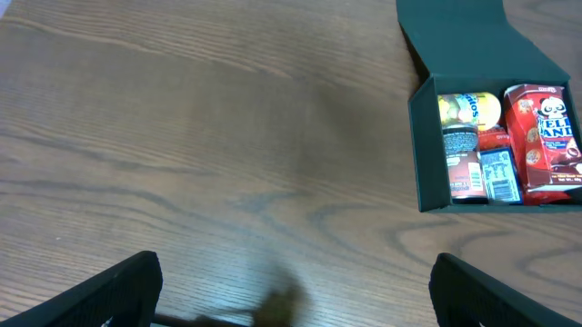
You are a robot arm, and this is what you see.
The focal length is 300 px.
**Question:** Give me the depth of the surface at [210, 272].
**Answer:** 40.6 cm from the camera.

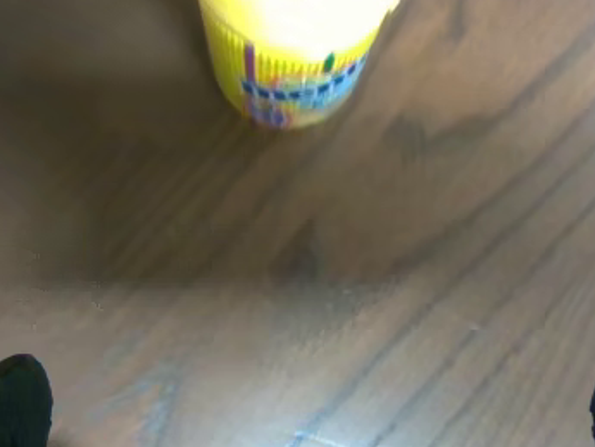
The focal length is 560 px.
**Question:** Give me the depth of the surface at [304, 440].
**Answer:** 20.7 cm from the camera.

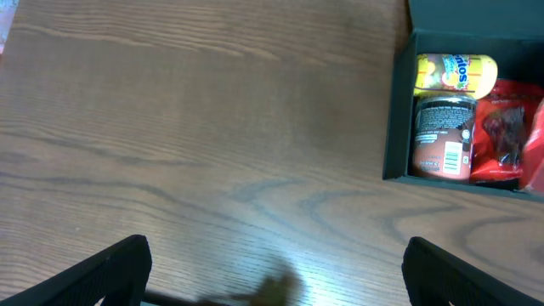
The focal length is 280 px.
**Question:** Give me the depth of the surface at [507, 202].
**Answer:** 36.7 cm from the camera.

